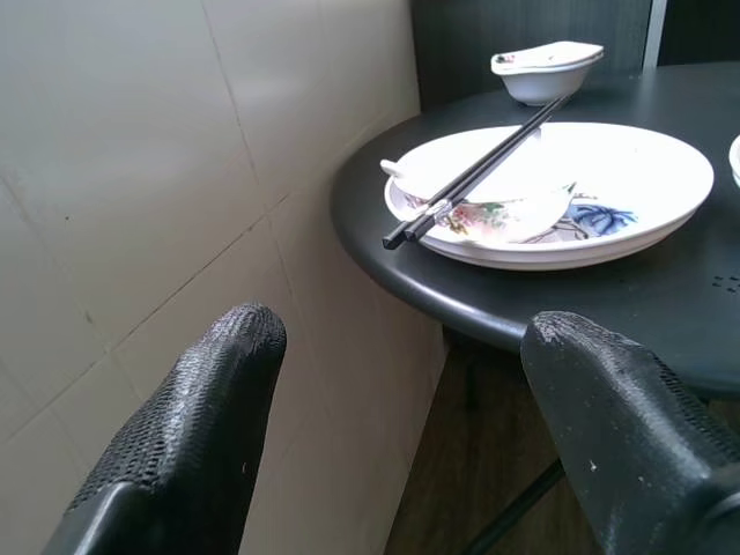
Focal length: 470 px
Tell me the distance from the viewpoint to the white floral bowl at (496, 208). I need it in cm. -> 27.8
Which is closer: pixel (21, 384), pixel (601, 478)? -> pixel (601, 478)
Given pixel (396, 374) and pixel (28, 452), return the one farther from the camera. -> pixel (396, 374)
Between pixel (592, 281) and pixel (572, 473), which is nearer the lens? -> pixel (572, 473)
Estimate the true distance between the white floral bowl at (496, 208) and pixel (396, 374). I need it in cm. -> 60.1
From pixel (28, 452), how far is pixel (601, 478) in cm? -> 30.7
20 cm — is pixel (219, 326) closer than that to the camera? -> Yes.
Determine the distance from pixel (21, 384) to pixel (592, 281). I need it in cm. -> 33.5
